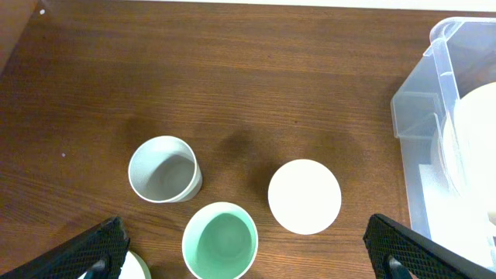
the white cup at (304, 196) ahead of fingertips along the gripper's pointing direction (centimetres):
14.2
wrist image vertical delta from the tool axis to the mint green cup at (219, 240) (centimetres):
19.1 down
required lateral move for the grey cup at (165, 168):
left
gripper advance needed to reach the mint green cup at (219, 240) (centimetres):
16.7
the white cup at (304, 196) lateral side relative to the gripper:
right
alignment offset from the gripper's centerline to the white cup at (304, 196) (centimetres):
6.0 to the right / 9.8 down
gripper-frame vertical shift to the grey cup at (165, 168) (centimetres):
12.1 down
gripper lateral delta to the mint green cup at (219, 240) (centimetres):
3.7 to the left
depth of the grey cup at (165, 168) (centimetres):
35.7
